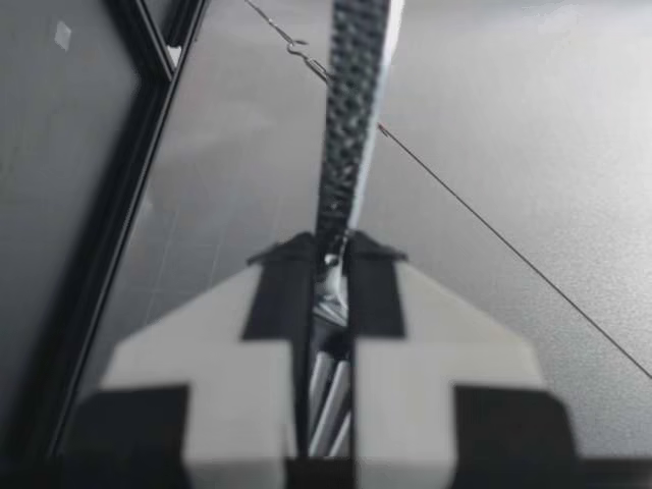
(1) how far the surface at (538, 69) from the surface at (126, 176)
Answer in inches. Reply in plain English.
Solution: The surface at (538, 69) and the surface at (126, 176) sit about 17.0 in from each other.
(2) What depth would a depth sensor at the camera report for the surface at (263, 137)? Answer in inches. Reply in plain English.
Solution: The depth of the surface at (263, 137) is 26.7 in.
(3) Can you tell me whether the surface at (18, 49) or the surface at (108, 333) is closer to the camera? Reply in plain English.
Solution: Comparing the surface at (18, 49) with the surface at (108, 333), the nearer to the camera is the surface at (18, 49).
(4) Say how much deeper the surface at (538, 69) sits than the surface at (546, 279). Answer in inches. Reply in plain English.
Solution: The surface at (538, 69) is more remote from the camera than the surface at (546, 279) by 4.4 in.
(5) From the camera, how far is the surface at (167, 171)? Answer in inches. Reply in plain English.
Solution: The z-distance from the camera to the surface at (167, 171) is 26.4 in.
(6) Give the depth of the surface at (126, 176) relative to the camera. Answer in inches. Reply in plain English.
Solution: By my estimate, the surface at (126, 176) is 25.2 in from the camera.
